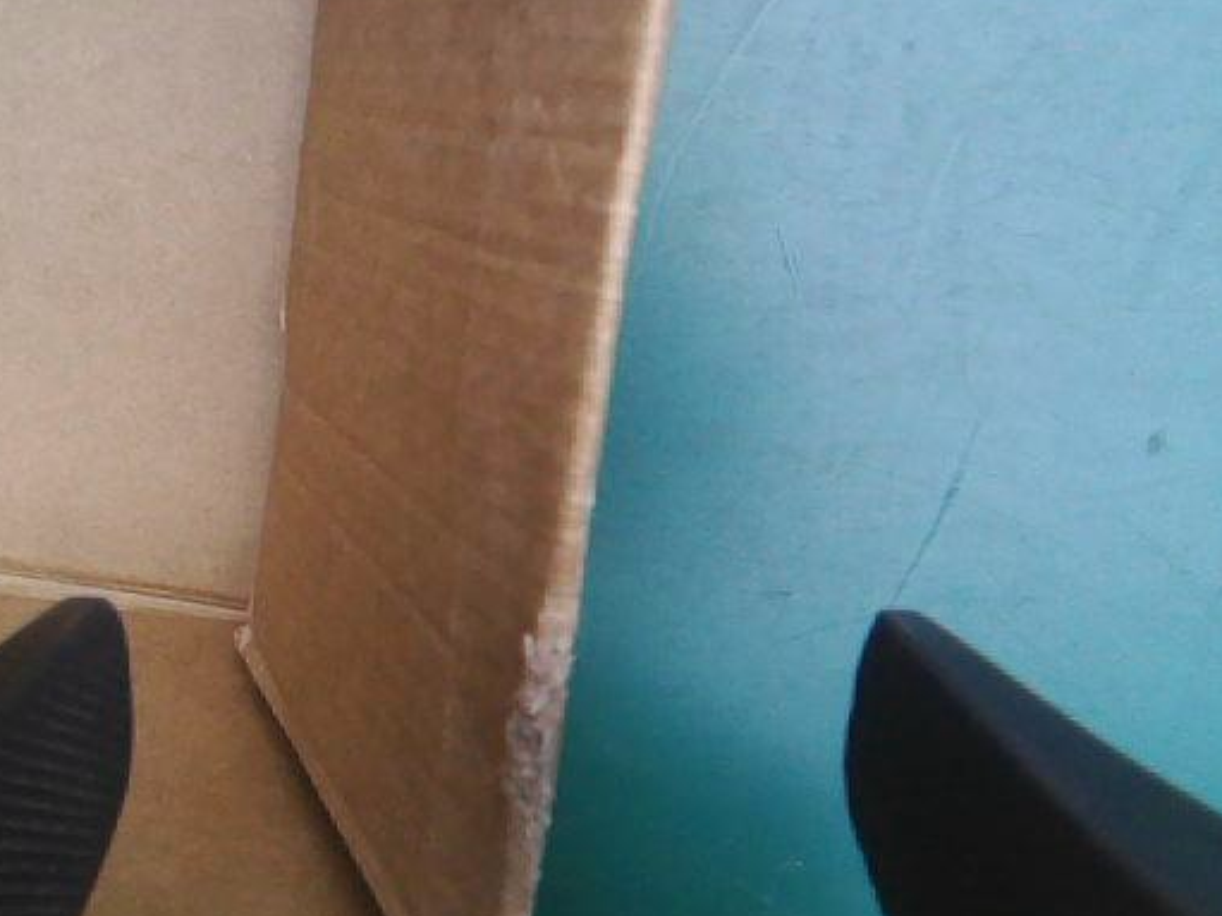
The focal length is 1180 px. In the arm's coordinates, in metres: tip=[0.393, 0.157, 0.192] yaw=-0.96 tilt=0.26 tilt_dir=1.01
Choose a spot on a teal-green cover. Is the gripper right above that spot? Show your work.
Teal-green cover: pixel (936, 347)
Spot straight below the gripper: (495, 670)
Gap right in the picture ≈ 0.073 m
Gap up in the picture ≈ 0.027 m
Picture right, in the arm's axes = (cos(yaw), sin(yaw)) = (cos(-0.96), sin(-0.96)) = (0.574, -0.819)
Picture up, in the arm's axes = (-sin(yaw), cos(yaw)) = (0.819, 0.574)
Move = gap right × picture right + gap up × picture up = 0.073 × (0.574, -0.819) + 0.027 × (0.819, 0.574) = (0.064, -0.044) m
Target = tip + move = (0.393, 0.157) + (0.064, -0.044) = (0.457, 0.113) m
Distance to move = √(0.064² + (-0.044)²) = 0.078 m
Lined up (within 0.02 m)? 0.078 ≥ 0.02, so no
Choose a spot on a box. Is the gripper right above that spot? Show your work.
Box: pixel (27, 374)
Spot straight below the gripper: (495, 670)
Gap right in the picture ≈ -0.102 m
Gap up in the picture ≈ 0.016 m
Picture right, in the arm's axes = (cos(yaw), sin(yaw)) = (cos(-0.96), sin(-0.96)) = (0.574, -0.819)
Picture up, in the arm's axes = (-sin(yaw), cos(yaw)) = (0.819, 0.574)
Move = gap right × picture right + gap up × picture up = -0.102 × (0.574, -0.819) + 0.016 × (0.819, 0.574) = (-0.045, 0.093) m
Target = tip + move = (0.393, 0.157) + (-0.045, 0.093) = (0.348, 0.250) m
Distance to move = √((-0.045)² + 0.093²) = 0.103 m
Lined up (within 0.02 m)? 0.103 ≥ 0.02, so no
